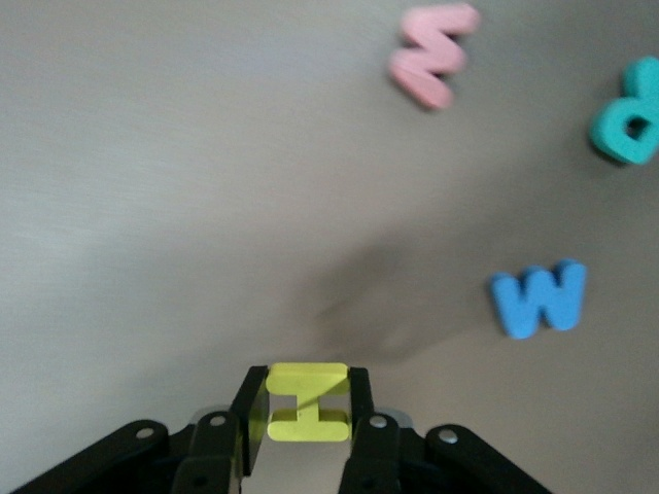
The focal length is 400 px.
Which sits in front relative to the camera, point x=370, y=407 or point x=263, y=73? Tell me briefly.
=> Of point x=370, y=407 and point x=263, y=73, the camera is closer to point x=370, y=407.
At what distance from the camera does point x=209, y=136 appear? Tell me briefly.
=> Along the camera's viewing axis, point x=209, y=136 is 16.1 centimetres out.
When you look at this photo, can you tell me which of the two, point x=70, y=429 or point x=295, y=392, is positioned farther away from the camera that took it? Tell me briefly.
=> Comparing point x=70, y=429 with point x=295, y=392, the object at greater depth is point x=70, y=429.
How far is point x=586, y=379 away from point x=370, y=407? Tell me briefly.
=> Measured in 3D, the distance from point x=586, y=379 to point x=370, y=407 is 13.2 centimetres.
For this image, determine the depth of point x=586, y=379. Tell me briefly.
=> In camera coordinates, point x=586, y=379 has a depth of 19.5 centimetres.
More than 32 centimetres between the camera and point x=565, y=443? Reply YES or NO.
=> NO
